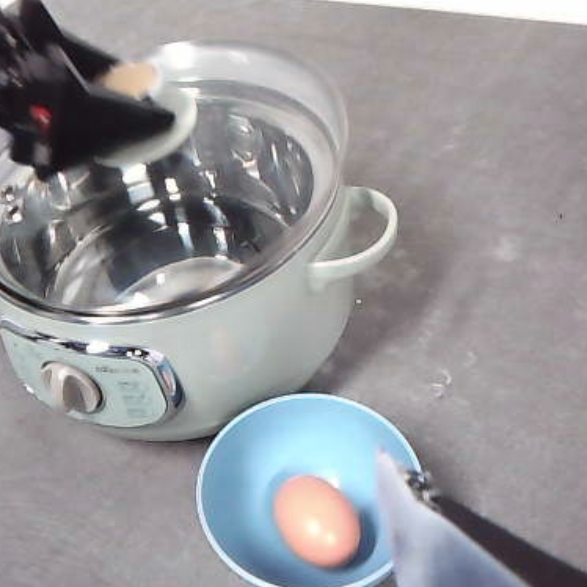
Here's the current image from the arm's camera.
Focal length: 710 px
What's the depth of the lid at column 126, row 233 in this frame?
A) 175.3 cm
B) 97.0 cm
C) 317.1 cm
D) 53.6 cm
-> D
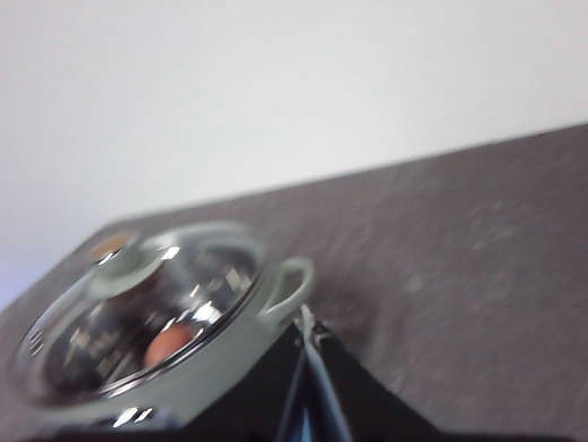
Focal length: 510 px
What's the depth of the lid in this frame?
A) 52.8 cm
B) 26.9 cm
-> A
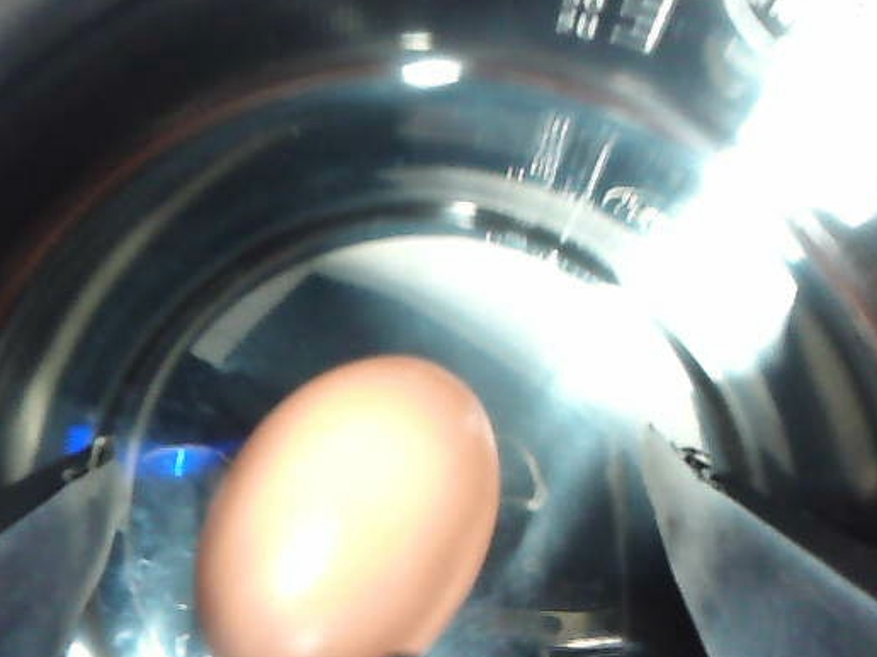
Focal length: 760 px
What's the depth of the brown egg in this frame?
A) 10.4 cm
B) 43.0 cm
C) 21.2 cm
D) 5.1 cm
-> A
